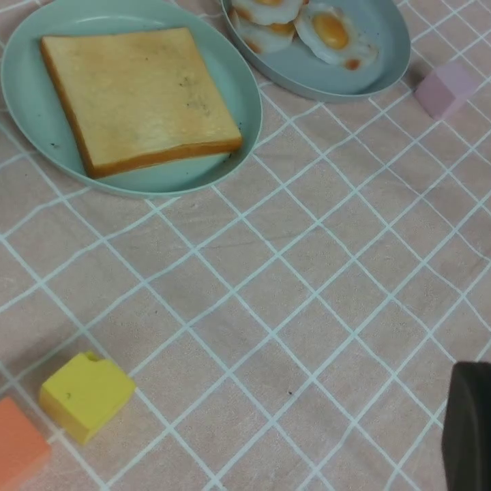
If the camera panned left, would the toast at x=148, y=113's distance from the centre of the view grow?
no

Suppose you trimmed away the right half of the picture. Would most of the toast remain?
yes

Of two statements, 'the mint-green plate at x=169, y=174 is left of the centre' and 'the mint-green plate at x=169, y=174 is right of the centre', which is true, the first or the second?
the first

